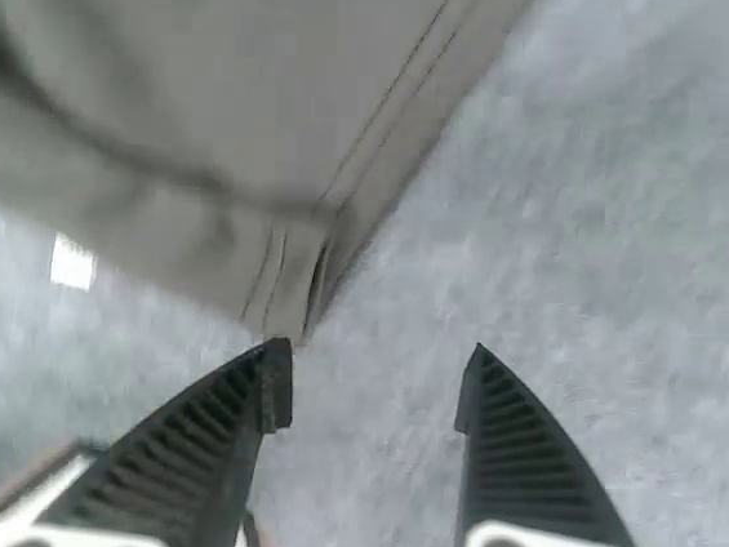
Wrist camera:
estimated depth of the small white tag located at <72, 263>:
0.196 meters
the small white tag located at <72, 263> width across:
0.015 meters
